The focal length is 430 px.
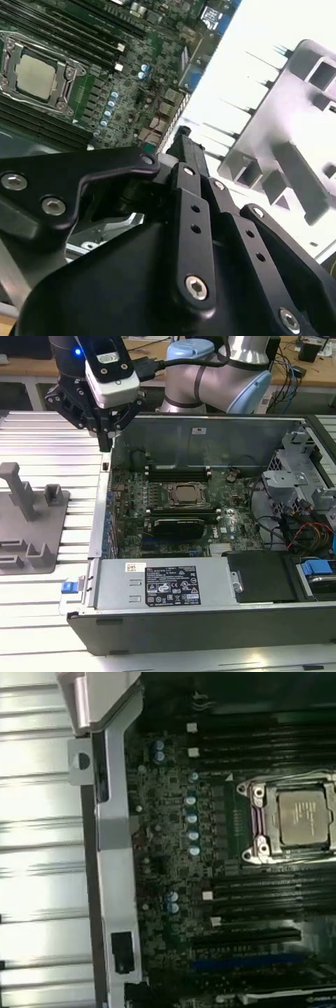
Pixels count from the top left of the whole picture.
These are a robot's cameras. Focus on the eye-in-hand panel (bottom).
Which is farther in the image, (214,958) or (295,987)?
(214,958)

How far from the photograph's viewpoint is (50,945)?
36.2cm

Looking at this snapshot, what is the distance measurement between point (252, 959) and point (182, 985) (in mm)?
62

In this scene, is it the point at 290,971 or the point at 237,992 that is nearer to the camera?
the point at 237,992

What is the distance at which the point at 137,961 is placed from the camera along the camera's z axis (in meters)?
0.205

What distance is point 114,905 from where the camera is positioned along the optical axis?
20.3 cm

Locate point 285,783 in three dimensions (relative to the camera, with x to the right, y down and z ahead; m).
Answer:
(0.096, -0.047, 0.368)

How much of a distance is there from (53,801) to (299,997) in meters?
0.242

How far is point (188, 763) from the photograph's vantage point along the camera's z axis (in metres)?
0.361

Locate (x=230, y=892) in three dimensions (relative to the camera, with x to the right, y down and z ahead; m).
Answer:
(0.050, 0.043, 0.360)

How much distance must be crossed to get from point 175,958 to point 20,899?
0.141m

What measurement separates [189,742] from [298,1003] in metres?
0.208

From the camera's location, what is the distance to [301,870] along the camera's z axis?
371 mm

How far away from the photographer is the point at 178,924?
0.358m

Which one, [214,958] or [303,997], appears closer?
[303,997]

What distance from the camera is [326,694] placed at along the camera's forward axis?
13.83 inches

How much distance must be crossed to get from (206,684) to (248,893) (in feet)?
0.555

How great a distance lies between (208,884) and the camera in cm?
34.4

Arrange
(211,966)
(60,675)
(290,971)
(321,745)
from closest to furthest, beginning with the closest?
(60,675) → (290,971) → (211,966) → (321,745)

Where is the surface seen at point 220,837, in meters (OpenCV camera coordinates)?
(0.042, -0.002, 0.359)

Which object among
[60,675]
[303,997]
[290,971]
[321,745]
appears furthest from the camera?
[321,745]

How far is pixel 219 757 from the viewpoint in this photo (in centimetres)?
36.6

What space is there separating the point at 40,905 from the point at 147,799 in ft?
0.421
